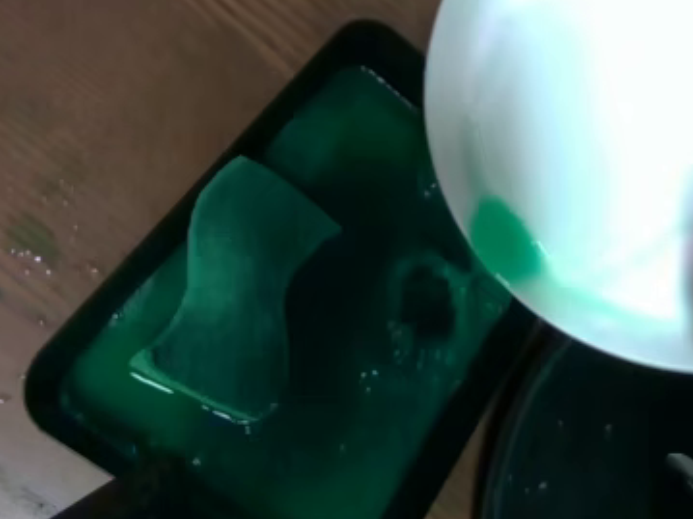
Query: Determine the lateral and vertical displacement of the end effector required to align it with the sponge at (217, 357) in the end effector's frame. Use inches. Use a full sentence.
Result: The sideways and vertical offset from the gripper's axis to the sponge at (217, 357) is 3.7 inches to the left and 3.8 inches down.
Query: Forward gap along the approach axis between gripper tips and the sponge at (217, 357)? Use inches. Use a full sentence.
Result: Projected onto the approach axis, the distance from the fingertips to the sponge at (217, 357) comes to 6.8 inches.
